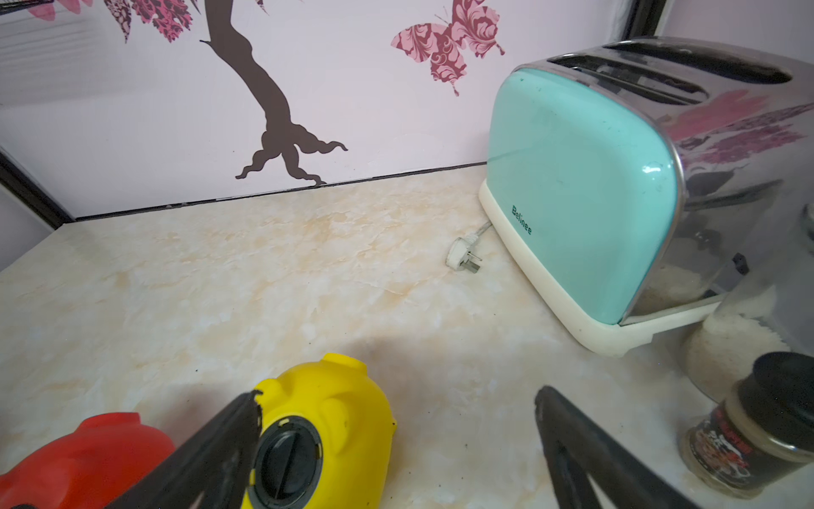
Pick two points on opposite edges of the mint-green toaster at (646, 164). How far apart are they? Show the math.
Actual span ≈ 27.2 cm
Edges: (646, 39), (646, 342)
Apparent span = 342 - 39 = 303 px
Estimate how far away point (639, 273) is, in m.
0.212
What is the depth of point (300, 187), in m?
0.632
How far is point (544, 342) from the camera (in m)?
0.290
